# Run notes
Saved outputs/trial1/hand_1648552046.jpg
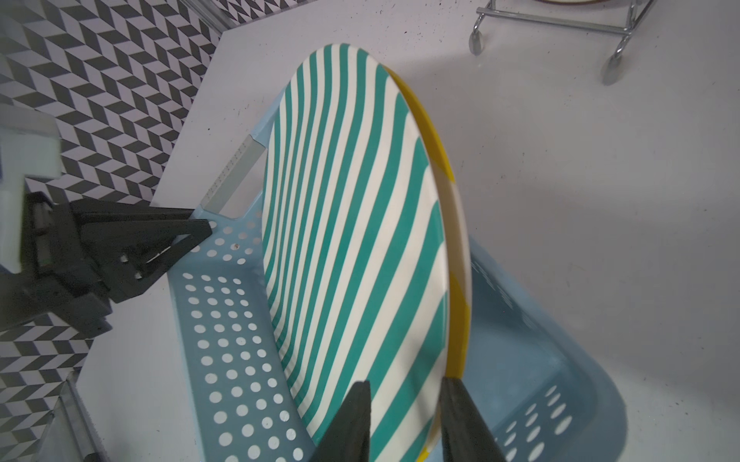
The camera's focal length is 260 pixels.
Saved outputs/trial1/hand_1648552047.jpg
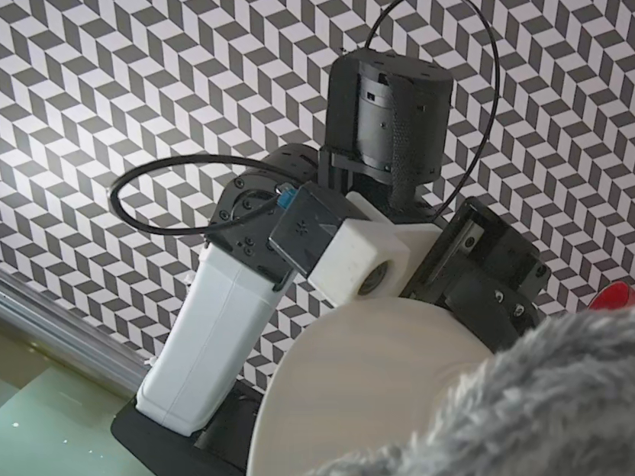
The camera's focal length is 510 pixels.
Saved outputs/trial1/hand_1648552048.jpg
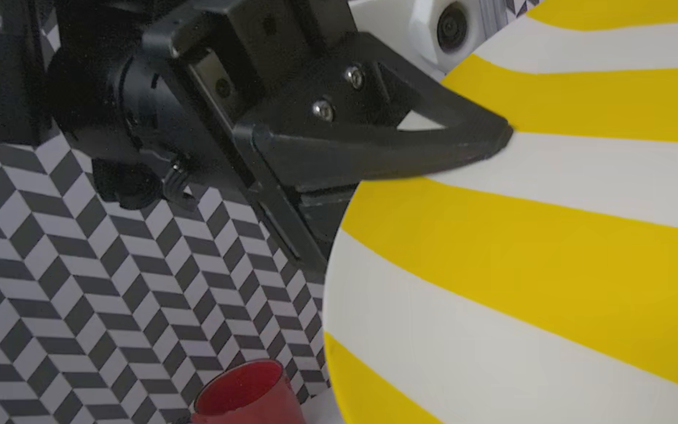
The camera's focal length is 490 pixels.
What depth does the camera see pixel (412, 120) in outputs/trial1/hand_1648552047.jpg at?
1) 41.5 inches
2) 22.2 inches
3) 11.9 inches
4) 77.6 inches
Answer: 3) 11.9 inches
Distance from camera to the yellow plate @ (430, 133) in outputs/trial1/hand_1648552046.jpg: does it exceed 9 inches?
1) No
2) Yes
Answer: 1) No
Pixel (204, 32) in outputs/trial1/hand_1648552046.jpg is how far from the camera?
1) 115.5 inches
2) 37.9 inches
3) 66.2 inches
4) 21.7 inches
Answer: 4) 21.7 inches
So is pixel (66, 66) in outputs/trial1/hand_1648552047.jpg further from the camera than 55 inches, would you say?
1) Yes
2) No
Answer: 2) No
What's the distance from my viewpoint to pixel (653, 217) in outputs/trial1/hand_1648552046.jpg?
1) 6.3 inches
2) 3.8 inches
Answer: 1) 6.3 inches
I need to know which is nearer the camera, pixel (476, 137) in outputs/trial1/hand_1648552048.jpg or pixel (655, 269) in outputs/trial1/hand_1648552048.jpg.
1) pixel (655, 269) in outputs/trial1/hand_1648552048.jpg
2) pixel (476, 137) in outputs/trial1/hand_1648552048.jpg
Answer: 1) pixel (655, 269) in outputs/trial1/hand_1648552048.jpg
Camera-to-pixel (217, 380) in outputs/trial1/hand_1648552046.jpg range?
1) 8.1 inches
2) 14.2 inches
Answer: 1) 8.1 inches
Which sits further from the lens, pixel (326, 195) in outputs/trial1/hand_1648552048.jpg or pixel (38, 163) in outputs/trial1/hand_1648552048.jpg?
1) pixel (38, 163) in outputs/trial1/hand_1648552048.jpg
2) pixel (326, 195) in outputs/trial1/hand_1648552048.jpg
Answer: 1) pixel (38, 163) in outputs/trial1/hand_1648552048.jpg
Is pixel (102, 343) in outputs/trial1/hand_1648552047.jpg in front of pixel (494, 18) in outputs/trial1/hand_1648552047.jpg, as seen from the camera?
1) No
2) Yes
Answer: 1) No
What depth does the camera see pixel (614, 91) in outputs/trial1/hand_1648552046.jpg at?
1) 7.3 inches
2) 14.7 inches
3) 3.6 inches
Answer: 1) 7.3 inches
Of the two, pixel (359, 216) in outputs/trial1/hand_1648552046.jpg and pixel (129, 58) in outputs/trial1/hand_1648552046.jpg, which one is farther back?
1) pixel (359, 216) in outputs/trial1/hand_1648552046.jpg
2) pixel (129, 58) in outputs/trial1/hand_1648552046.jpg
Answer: 2) pixel (129, 58) in outputs/trial1/hand_1648552046.jpg
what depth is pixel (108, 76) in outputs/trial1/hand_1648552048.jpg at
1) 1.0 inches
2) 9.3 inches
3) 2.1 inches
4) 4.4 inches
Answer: 2) 9.3 inches
